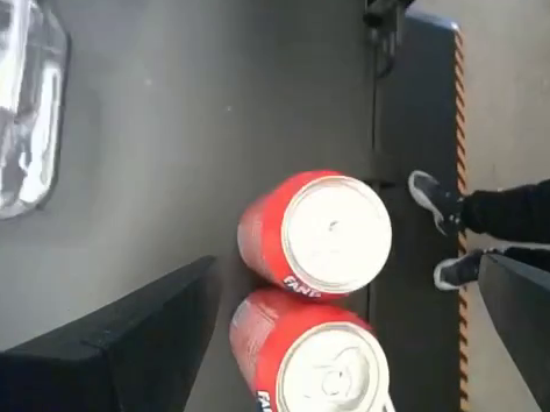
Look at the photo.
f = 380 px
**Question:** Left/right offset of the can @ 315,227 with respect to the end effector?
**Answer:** Left 1 cm.

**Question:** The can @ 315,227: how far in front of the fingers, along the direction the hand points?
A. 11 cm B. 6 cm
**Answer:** B. 6 cm

